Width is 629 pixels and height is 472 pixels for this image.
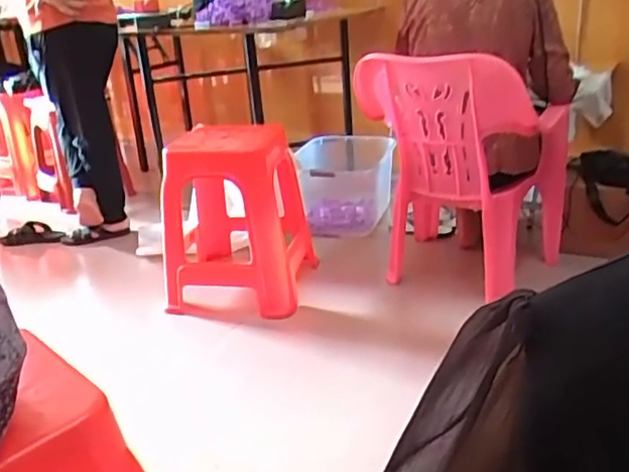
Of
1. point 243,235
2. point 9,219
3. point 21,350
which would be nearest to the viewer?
point 21,350

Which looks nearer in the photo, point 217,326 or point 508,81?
point 508,81

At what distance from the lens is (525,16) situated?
1614 millimetres

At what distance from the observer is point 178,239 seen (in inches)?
67.54

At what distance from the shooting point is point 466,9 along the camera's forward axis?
1.615 m

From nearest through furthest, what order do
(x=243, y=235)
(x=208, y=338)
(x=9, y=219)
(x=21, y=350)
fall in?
(x=21, y=350)
(x=208, y=338)
(x=243, y=235)
(x=9, y=219)

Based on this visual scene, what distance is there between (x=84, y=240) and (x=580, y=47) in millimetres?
1839

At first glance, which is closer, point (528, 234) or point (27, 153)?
point (528, 234)

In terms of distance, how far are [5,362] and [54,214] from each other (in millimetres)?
2122

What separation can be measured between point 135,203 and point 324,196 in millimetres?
821

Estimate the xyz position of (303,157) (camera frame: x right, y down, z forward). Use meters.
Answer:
(-0.041, -0.306, 2.462)

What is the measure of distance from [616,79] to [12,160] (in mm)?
2381

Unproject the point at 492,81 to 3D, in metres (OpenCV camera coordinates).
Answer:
(0.415, -0.361, 1.468)

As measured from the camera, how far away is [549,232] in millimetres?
1821

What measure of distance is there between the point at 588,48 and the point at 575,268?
78.8 centimetres

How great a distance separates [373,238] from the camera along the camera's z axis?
214.6 cm

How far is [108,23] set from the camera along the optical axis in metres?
2.537

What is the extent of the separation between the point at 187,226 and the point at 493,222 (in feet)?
3.729

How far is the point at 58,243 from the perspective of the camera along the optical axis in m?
2.187

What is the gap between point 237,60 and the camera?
285.1cm

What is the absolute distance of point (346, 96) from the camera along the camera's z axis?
2826mm

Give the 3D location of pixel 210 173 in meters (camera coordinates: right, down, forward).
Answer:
(-0.277, -0.164, 1.668)

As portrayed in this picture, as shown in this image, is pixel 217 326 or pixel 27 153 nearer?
pixel 217 326
